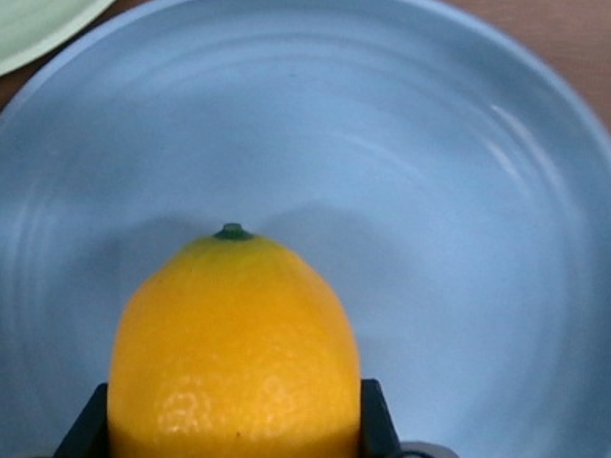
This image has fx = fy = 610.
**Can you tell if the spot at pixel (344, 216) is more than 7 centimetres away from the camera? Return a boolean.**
True

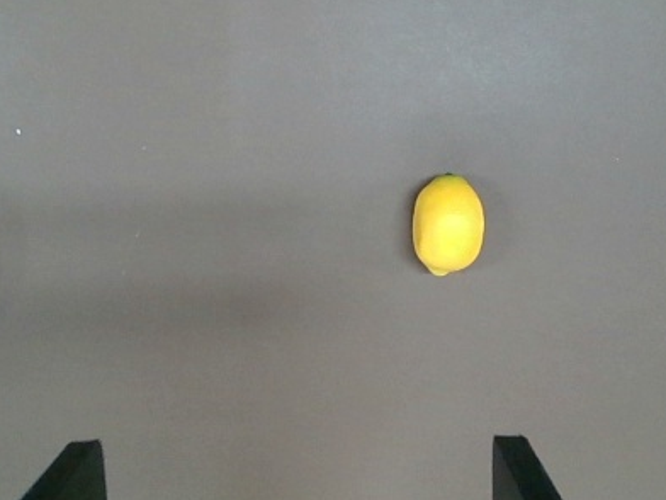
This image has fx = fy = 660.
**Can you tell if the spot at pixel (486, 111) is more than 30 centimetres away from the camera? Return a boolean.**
True

